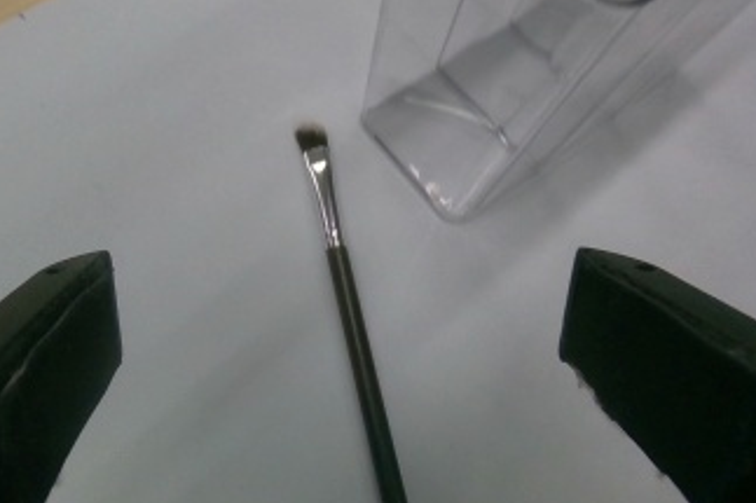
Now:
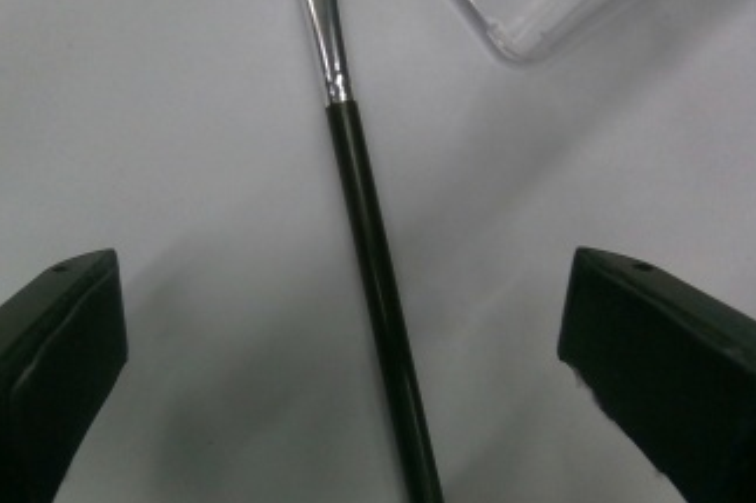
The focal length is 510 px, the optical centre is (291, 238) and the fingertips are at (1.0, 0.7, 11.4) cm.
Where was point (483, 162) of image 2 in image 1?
[435, 287]
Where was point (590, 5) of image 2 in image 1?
[502, 185]
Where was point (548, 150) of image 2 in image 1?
[481, 278]
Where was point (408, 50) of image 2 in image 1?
[380, 214]
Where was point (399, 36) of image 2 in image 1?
[374, 206]
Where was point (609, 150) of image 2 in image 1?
[525, 278]
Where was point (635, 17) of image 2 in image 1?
[533, 192]
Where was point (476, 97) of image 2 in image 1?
[428, 244]
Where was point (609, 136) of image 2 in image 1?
[524, 269]
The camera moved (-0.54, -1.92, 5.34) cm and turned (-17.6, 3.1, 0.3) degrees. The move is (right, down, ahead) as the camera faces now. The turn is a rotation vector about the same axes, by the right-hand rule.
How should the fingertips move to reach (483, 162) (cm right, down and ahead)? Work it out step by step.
Same point in image 1: (435, 287)
Lens distortion: small
With the camera's turn undone = (435, 287) rotated by (17.6, -3.1, -0.3) degrees = (408, 128)
Parallax in x = 408 - 483 = -75 px
Pixels from centre = 408 - 291 = 117 px
Depth = (focal length * move right - pixels from centre * move ahead) / parallax = (510 * (-0.54) - 117 * 5.34) / (-75) = (-275.4 - 624.78) / (-75) = -900.18 / (-75) = 12.0 cm
Right of the camera = (x - centre x) * depth / focal length = (483 - 291) * 12.0 / 510 = 4.5 cm
Down from the camera = (y - centre y) * depth / focal length = (162 - 238) * 12.0 / 510 = -1.8 cm
Offset = (right, down, depth) - fingertips = (4.5, -1.8, 12.0) - (1.0, 0.7, 11.4) = (3.5, -2.5, 0.6) cm
Between the fingers? no
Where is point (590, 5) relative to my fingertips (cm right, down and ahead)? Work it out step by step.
Same point in image 1: (502, 185)
Lens distortion: small
With the camera's turn undone = (502, 185) rotated by (17.6, -3.1, -0.3) degrees = (486, 18)
Parallax in x = 486 - 590 = -104 px
Pixels from centre = 486 - 291 = 195 px
Depth = (focal length * move right - pixels from centre * move ahead) / parallax = (510 * (-0.54) - 195 * 5.34) / (-104) = (-275.4 - 1041.3) / (-104) = -1316.7 / (-104) = 12.7 cm
Right of the camera: about 7.6 cm
Down from the camera: about -5.9 cm
Offset = (right, down, depth) - fingertips = (7.6, -5.9, 12.7) - (1.0, 0.7, 11.4) = (6.6, -6.6, 1.3) cm
Between the fingers? no
